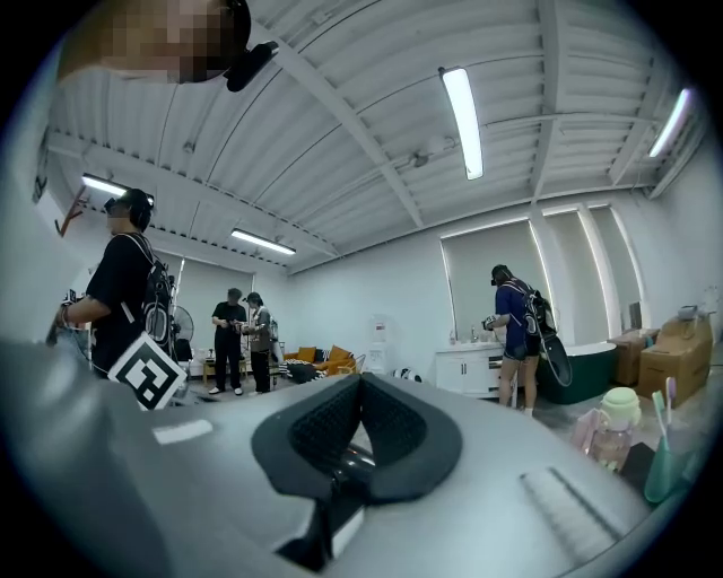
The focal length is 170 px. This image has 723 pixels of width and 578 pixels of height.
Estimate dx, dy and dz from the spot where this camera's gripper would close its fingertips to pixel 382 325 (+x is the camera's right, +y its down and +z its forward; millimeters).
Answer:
(364, 583, 2721)

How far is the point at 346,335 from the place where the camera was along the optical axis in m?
3.43

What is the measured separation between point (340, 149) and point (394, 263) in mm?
2090

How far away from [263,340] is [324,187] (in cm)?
241.2

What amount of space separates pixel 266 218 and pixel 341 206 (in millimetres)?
1221

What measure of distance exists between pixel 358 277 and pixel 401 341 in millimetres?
1533

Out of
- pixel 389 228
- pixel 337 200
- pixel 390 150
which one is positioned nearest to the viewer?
pixel 390 150

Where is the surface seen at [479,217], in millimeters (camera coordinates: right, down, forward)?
(2024, -1215, 2458)

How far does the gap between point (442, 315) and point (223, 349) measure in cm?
359.5

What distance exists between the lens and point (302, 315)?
4252 mm

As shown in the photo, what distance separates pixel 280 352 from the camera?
2600mm

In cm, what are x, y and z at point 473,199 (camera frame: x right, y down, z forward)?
(179.0, -141.6, 224.5)

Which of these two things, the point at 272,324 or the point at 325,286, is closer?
the point at 272,324

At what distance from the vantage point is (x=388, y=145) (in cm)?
148.9

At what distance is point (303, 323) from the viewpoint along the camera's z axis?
4.19 m

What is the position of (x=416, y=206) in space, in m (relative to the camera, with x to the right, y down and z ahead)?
(0.869, -1.300, 2.475)

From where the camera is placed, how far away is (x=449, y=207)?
2.48m

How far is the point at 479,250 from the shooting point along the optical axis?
245.4 cm

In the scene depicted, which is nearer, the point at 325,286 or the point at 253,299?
the point at 253,299

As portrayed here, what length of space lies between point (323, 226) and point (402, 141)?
1.91 metres

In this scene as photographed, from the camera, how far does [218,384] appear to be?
2118 millimetres

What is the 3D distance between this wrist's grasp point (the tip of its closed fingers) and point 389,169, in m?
2.07

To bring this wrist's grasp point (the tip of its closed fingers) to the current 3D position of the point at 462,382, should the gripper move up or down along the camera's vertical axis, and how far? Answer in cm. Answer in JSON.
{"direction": "down", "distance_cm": 109.6}

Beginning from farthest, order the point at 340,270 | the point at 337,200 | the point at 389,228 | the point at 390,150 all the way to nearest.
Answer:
1. the point at 340,270
2. the point at 389,228
3. the point at 337,200
4. the point at 390,150

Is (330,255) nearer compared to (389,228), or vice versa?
(389,228)

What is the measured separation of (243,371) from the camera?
299.5cm

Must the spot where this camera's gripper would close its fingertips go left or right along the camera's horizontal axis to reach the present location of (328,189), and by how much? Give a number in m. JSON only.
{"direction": "left", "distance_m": 0.438}
